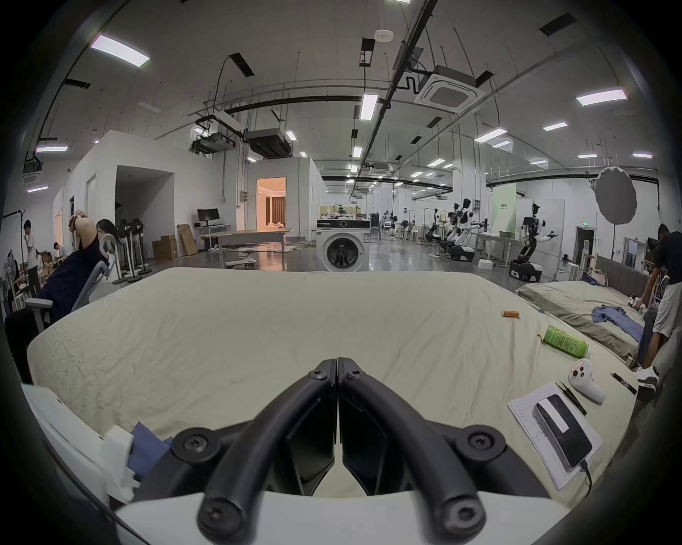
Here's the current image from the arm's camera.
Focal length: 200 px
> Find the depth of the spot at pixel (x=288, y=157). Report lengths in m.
around 6.203 meters
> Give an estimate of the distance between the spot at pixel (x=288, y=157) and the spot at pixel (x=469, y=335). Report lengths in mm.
around 7466 millimeters
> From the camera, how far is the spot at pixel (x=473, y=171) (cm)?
around 547.2 centimeters
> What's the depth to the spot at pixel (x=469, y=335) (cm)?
around 45.5 centimeters
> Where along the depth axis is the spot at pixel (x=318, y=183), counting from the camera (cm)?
around 782.2 centimeters
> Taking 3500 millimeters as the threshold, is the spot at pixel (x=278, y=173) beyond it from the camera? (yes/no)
yes
